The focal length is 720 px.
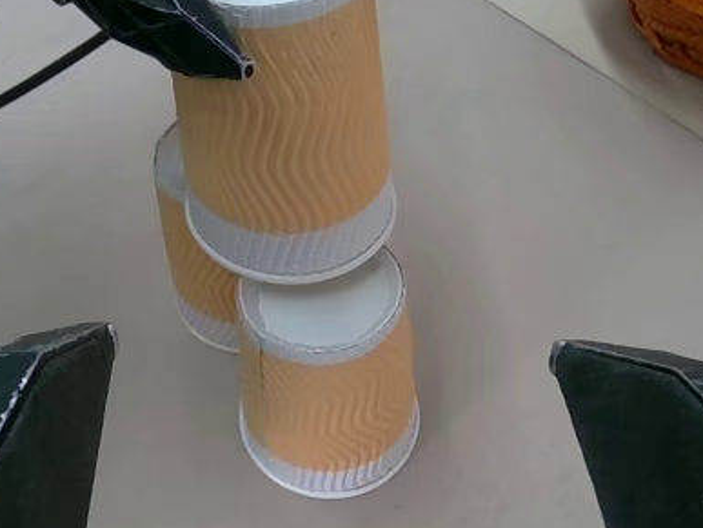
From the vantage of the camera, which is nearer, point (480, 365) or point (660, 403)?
point (660, 403)

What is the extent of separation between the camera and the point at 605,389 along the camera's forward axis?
0.092m

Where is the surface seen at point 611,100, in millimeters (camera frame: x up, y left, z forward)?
(89, -141, 411)

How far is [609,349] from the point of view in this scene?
0.096 metres

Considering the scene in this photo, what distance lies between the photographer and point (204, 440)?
0.925ft

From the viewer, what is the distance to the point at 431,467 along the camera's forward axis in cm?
27.4

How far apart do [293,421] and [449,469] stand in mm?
71

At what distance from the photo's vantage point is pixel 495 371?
30.1 cm

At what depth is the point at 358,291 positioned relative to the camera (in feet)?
0.718

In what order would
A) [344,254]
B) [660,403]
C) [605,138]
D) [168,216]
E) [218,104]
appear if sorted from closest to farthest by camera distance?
1. [660,403]
2. [218,104]
3. [344,254]
4. [168,216]
5. [605,138]

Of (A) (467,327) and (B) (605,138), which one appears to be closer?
(A) (467,327)

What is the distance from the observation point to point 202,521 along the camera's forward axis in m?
0.260

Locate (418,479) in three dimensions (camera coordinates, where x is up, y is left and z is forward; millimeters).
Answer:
(-82, -25, 270)

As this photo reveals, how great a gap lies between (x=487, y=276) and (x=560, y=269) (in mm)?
33

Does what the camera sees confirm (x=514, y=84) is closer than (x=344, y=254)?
No

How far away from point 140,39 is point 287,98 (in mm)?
38

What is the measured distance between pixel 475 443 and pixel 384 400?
60 millimetres

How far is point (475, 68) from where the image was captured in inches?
17.24

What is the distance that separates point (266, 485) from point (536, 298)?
0.144 m

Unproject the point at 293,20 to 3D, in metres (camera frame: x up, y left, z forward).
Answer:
(0.054, 0.013, 0.164)

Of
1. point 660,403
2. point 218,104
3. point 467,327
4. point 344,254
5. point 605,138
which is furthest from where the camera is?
point 605,138

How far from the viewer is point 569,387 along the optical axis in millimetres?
103
